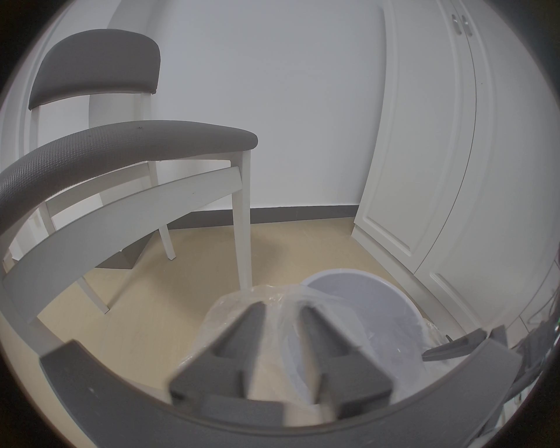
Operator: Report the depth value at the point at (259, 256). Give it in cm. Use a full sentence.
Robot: In this image, the depth of the point at (259, 256) is roughly 61.1 centimetres.
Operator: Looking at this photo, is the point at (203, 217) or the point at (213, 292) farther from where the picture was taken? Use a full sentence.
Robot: Of the pair the point at (203, 217) and the point at (213, 292), the one farther out is the point at (203, 217).
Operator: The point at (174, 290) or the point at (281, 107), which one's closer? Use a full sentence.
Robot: Looking at the point at (281, 107) and the point at (174, 290), what sits nearer the lens is the point at (174, 290).
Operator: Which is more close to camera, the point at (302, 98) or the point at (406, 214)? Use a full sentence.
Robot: Between the point at (406, 214) and the point at (302, 98), the nearer to the camera turns out to be the point at (406, 214).
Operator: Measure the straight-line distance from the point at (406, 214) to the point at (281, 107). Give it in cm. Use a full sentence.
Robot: The distance of the point at (406, 214) from the point at (281, 107) is about 68.5 centimetres.
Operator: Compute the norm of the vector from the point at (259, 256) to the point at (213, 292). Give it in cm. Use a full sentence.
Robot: Going straight from the point at (259, 256) to the point at (213, 292) covers 23.3 centimetres.
